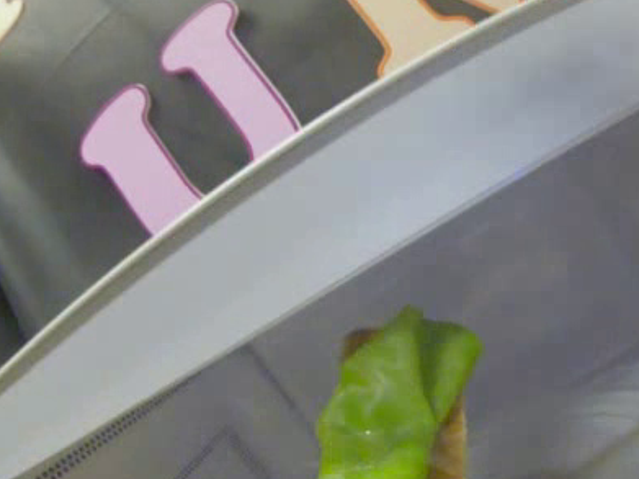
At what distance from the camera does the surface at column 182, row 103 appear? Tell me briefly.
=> The surface at column 182, row 103 appears at a camera distance of 61.0 centimeters.
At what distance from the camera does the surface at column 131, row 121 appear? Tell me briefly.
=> The surface at column 131, row 121 appears at a camera distance of 63.9 centimeters.
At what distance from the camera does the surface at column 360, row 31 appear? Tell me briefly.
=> The surface at column 360, row 31 appears at a camera distance of 52.9 centimeters.
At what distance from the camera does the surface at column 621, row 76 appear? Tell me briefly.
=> The surface at column 621, row 76 appears at a camera distance of 8.3 centimeters.
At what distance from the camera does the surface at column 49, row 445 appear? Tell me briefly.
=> The surface at column 49, row 445 appears at a camera distance of 12.3 centimeters.
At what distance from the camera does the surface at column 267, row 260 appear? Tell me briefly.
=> The surface at column 267, row 260 appears at a camera distance of 10.1 centimeters.
